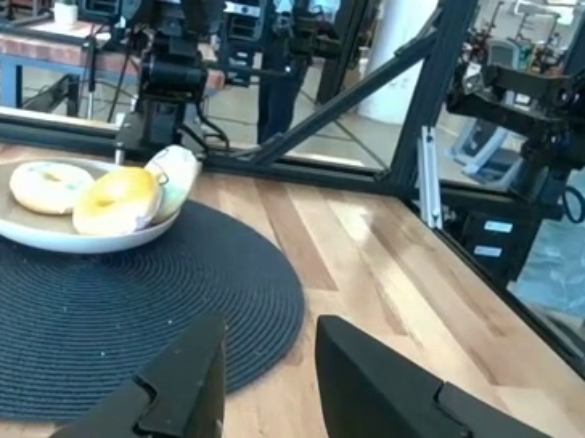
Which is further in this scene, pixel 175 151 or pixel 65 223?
pixel 175 151

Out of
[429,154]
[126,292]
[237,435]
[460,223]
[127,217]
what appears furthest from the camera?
[460,223]

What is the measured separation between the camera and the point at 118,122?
0.88 metres

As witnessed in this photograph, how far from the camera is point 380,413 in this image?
7.5 cm

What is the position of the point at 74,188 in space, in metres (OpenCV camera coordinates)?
(-0.231, -0.033, 0.532)

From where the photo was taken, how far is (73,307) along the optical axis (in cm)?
39.1

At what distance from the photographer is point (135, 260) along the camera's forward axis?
484mm

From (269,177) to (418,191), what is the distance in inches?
9.68

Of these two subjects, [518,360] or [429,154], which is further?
[429,154]

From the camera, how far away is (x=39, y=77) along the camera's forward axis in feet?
7.49

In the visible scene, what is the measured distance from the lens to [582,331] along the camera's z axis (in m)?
2.98

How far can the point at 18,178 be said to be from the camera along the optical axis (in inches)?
20.30

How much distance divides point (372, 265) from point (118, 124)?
51.2cm

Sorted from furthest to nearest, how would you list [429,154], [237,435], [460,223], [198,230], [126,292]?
[460,223]
[429,154]
[198,230]
[126,292]
[237,435]

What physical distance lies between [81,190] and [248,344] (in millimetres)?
263

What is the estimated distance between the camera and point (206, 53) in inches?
23.10

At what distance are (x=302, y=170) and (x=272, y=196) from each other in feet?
0.34

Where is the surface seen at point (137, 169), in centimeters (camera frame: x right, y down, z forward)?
(-15.2, -4.9, 49.9)

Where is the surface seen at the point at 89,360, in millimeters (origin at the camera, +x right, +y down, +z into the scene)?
(-140, 97, 340)

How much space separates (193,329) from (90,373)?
278 millimetres

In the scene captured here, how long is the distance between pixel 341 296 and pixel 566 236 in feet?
9.60

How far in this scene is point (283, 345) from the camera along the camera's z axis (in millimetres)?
413

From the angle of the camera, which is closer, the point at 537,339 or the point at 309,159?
the point at 537,339
